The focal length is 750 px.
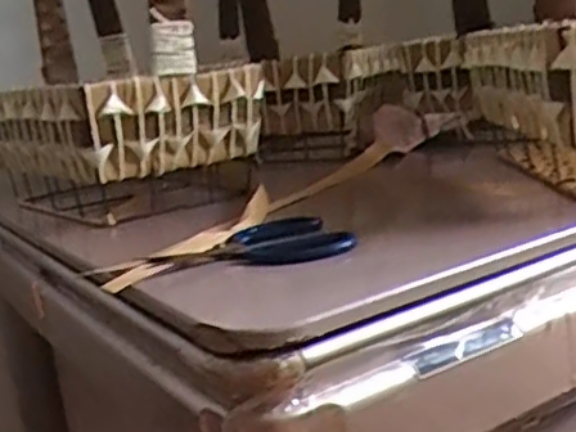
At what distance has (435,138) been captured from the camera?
3.635 feet

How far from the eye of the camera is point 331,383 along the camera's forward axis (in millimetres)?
467

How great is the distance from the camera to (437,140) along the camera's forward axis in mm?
1101

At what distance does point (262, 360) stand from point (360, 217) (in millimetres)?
619

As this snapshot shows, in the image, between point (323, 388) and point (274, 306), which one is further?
point (274, 306)

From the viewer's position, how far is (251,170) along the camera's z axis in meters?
0.90

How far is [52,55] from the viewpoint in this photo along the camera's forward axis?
1103 mm

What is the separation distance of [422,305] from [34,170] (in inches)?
25.30

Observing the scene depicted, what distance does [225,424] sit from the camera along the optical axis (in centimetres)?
45.5

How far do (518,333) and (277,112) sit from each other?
24.17 inches

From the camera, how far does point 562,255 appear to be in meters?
0.57

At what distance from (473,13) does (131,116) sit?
491mm

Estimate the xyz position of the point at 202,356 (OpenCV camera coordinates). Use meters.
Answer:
(-0.053, 0.088, 0.468)

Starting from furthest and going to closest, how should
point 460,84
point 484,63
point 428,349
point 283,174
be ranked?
point 283,174 → point 460,84 → point 484,63 → point 428,349

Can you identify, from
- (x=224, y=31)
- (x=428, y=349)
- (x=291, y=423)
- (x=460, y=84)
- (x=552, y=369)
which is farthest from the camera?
(x=224, y=31)

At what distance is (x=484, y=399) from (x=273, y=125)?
25.29 inches

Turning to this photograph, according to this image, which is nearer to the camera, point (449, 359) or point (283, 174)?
point (449, 359)

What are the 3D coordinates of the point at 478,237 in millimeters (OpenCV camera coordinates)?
(157, 17, 613)

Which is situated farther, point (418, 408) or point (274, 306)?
point (274, 306)

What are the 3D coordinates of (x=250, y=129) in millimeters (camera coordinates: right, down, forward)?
(-44, -100, 868)

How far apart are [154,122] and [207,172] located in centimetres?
11.1

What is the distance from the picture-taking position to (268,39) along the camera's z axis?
1.05 metres

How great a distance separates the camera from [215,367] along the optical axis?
46.0 centimetres
